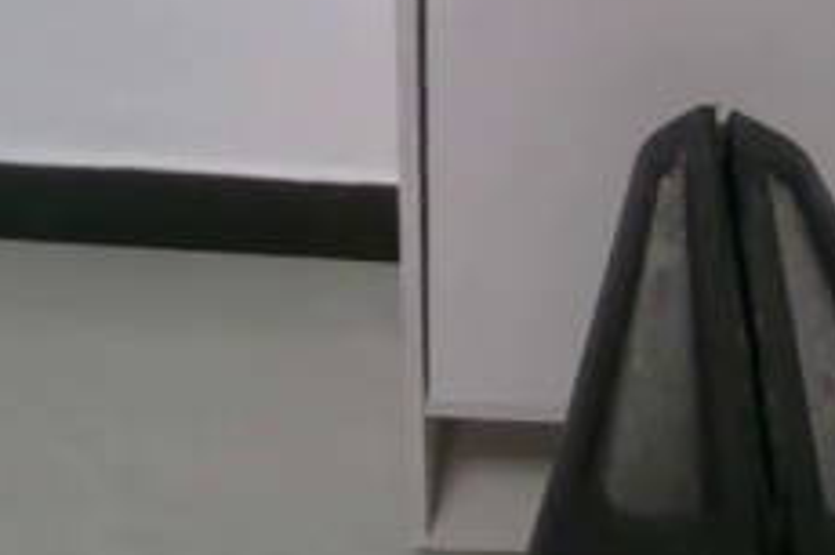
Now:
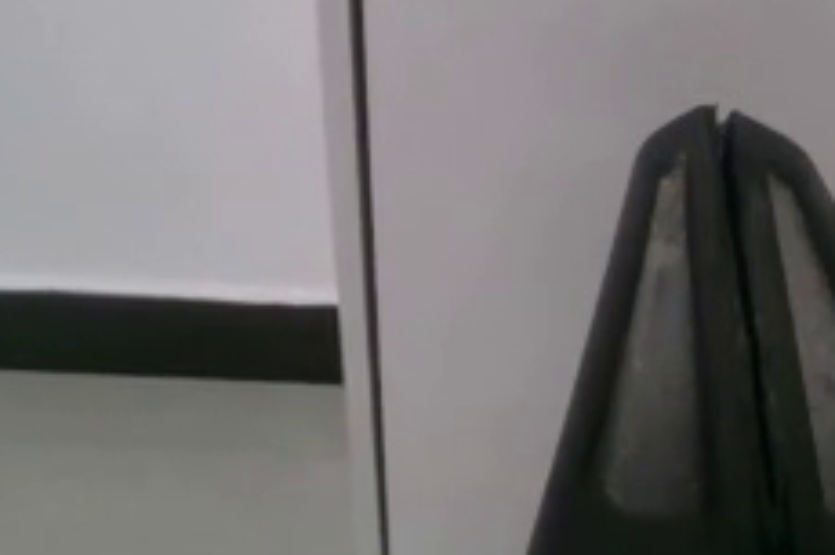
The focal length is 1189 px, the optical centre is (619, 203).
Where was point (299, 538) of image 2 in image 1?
[348, 381]
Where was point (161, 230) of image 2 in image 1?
[228, 113]
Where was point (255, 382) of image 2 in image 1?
[305, 258]
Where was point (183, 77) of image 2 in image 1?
out of view
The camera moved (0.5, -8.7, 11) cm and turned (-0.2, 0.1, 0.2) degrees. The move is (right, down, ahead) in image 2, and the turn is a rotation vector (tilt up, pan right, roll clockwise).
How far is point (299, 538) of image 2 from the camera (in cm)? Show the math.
In image 1: (348, 381)
Lens distortion: small
Without the rotation = (348, 381) rotated by (0.2, -0.1, -0.2) degrees = (347, 378)
Disparity in y = 378 - 538 = -160 px
Pixels from centre = 378 - 203 = 175 px
Depth = (focal length * move down - pixels from centre * move ahead) / disparity = (1189 * (-8.7) - 175 * 11) / (-160) = (-10344.3 - 1925) / (-160) = -12269.3 / (-160) = 76.7 cm
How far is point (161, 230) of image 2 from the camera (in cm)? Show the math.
In image 1: (228, 113)
Lens distortion: small
Without the rotation = (228, 113) rotated by (0.2, -0.1, -0.2) degrees = (225, 110)
Disparity in y = 110 - 230 = -120 px
Pixels from centre = 110 - 203 = -93 px
Depth = (focal length * move down - pixels from centre * move ahead) / disparity = (1189 * (-8.7) - (-93) * 11) / (-120) = (-10344.3 - (-1023)) / (-120) = -9321.3 / (-120) = 77.7 cm
